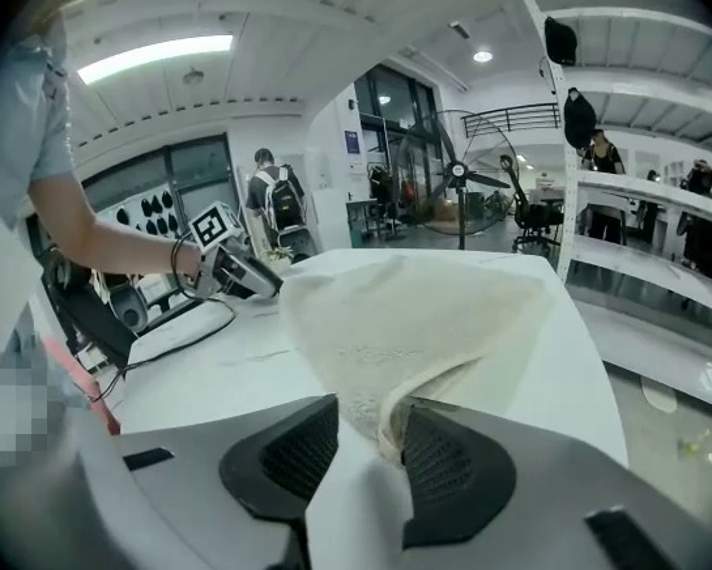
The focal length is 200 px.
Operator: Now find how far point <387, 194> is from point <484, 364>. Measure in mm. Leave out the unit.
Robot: 4093
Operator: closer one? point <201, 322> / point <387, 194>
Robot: point <201, 322>
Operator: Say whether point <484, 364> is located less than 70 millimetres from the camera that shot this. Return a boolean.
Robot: false
